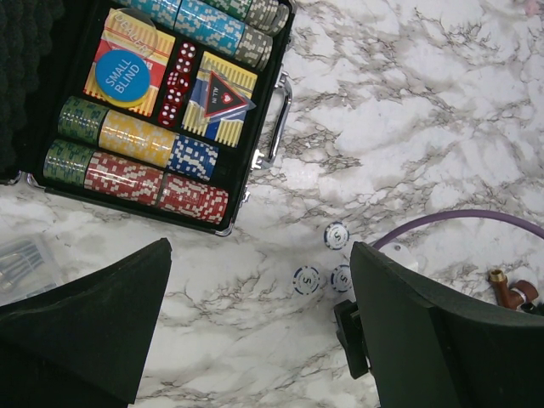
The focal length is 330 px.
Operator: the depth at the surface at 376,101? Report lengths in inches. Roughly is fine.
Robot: 19
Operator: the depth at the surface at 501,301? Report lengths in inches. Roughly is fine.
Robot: 24
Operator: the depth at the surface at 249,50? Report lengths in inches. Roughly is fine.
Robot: 15
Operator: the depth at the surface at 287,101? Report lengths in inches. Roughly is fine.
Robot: 17
